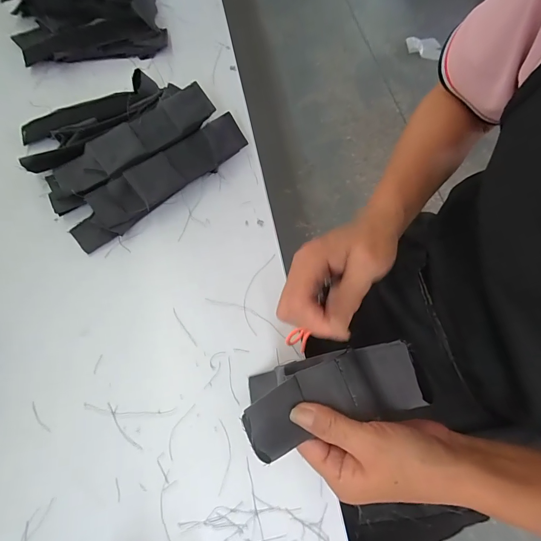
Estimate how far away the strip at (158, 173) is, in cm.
40.4
